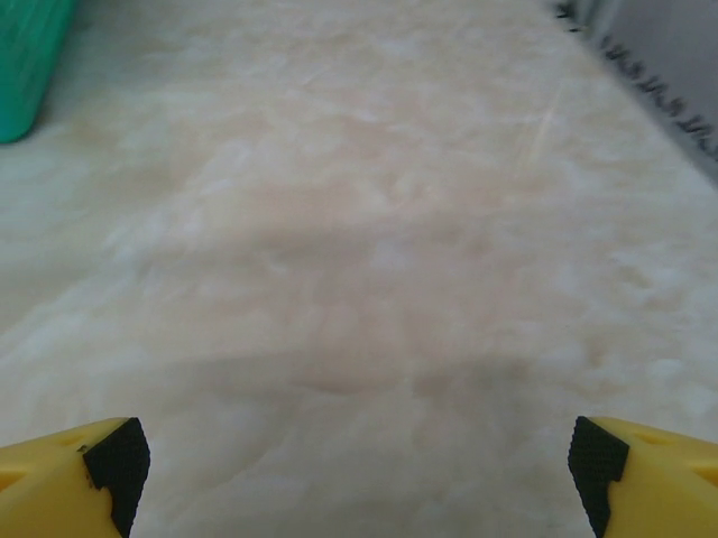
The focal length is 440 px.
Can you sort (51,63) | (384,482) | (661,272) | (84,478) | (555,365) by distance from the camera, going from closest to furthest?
(84,478) → (384,482) → (555,365) → (661,272) → (51,63)

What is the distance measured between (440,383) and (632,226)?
0.134 metres

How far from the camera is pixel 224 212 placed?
0.684 ft

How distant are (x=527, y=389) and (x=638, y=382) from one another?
43 mm

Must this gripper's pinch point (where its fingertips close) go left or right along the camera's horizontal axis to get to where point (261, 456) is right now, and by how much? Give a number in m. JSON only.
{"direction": "left", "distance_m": 0.032}

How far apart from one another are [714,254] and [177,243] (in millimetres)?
248

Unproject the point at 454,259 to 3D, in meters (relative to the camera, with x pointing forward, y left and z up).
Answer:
(0.197, -0.043, 0.006)

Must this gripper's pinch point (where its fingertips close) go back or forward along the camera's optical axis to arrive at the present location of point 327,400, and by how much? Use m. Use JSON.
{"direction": "forward", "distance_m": 0.061}

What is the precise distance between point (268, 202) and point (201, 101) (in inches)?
3.95

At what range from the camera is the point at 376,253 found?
19.7 cm

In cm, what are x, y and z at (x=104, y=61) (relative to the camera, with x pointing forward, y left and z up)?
(29.0, 16.9, 14.1)

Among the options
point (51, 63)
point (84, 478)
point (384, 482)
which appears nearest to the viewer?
point (84, 478)

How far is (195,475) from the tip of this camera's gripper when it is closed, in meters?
0.073

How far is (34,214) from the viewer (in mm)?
202

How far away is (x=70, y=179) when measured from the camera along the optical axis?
0.218 meters

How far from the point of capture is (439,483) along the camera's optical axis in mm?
139

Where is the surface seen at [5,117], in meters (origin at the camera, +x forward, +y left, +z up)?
(0.219, 0.177, 0.078)

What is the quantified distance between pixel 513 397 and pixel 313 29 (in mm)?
301

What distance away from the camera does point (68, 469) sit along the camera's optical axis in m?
0.070

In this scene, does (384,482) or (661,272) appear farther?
(661,272)

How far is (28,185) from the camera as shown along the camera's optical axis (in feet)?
0.701

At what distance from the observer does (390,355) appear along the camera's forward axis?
166 mm

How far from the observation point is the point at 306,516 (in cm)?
13.2

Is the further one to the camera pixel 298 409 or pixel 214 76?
pixel 214 76

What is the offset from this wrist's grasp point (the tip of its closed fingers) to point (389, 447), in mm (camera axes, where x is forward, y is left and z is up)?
(52, -9, -22)

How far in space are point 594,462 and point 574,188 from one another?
179 millimetres

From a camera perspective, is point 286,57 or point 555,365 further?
point 286,57
